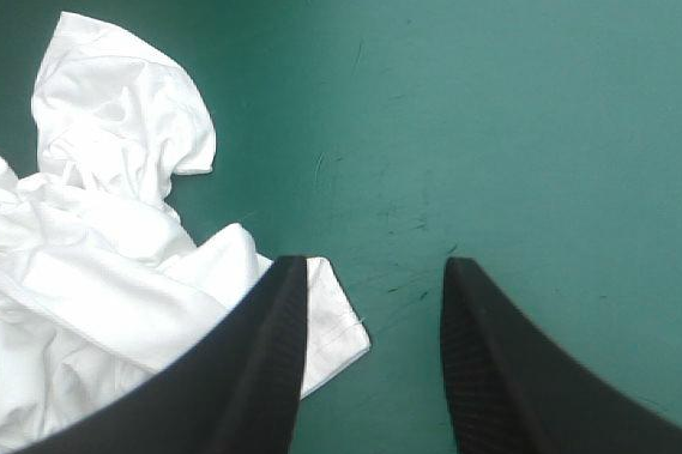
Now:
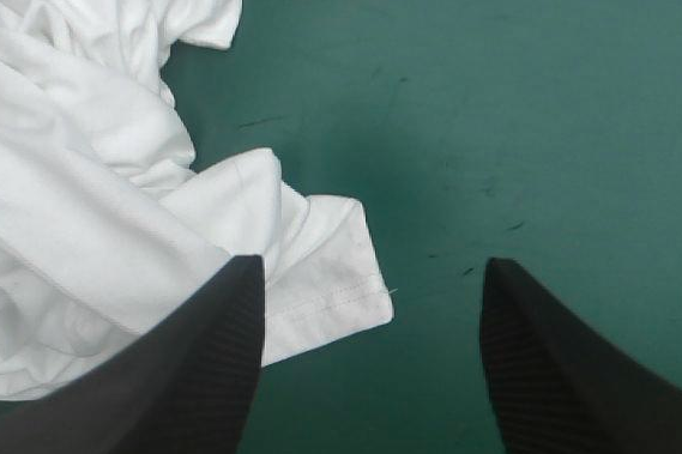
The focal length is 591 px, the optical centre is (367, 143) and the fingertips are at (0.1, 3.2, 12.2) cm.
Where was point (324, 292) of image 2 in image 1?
[313, 339]
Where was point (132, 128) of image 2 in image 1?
[143, 232]
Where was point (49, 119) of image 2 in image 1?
[84, 233]
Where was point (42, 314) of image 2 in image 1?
[99, 383]
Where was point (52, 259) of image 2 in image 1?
[94, 327]
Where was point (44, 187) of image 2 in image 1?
[84, 276]
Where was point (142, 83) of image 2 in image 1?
[149, 204]
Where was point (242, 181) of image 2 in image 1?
[222, 250]
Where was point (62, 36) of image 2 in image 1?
[90, 182]
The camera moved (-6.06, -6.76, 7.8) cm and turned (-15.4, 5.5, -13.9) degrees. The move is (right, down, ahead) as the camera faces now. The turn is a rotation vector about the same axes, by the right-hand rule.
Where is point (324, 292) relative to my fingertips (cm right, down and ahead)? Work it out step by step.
Match in image 1: (313, 339)
Lens distortion: small
With the camera's turn undone = (313, 339) rotated by (15.4, -5.5, 13.9) degrees = (234, 152)
Shift in y = 152 − 292 = -140 px
Pixels from centre = 152 − 143 = 9 px
Depth = (focal length × move down − pixels from centre × move ahead) / shift = (591 × (-6.76) − 9 × 7.8) / (-140) = (-3995.16 − 70.2) / (-140) = -4065.36 / (-140) = 29.0 cm
Right of the camera = (x − centre x) × depth / focal length = (324 − 367) × 29.0 / 591 = -2.1 cm
Down from the camera = (y − centre y) × depth / focal length = (292 − 143) × 29.0 / 591 = 7.3 cm
Offset = (right, down, depth) − fingertips = (-2.1, 7.3, 29.0) − (0.1, 3.2, 12.2) = (-2.2, 4.1, 16.8) cm
Between the fingers? no
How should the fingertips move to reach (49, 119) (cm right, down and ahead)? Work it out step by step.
Match in image 1: (84, 233)
Lens distortion: small
With the camera's turn undone = (84, 233) rotated by (15.4, -5.5, 13.9) degrees = (13, -8)
Shift in y = -8 − 119 = -127 px
Pixels from centre = -8 − 143 = -151 px
Depth = (focal length × move down − pixels from centre × move ahead) / shift = (591 × (-6.76) − (-151) × 7.8) / (-127) = (-3995.16 − (-1177.8)) / (-127) = -2817.36 / (-127) = 22.2 cm
Right of the camera = (x − centre x) × depth / focal length = (49 − 367) × 22.2 / 591 = -11.9 cm
Down from the camera = (y − centre y) × depth / focal length = (119 − 143) × 22.2 / 591 = -0.9 cm
Offset = (right, down, depth) − fingertips = (-11.9, -0.9, 22.2) − (0.1, 3.2, 12.2) = (-12.0, -4.1, 10.0) cm
Between the fingers? no
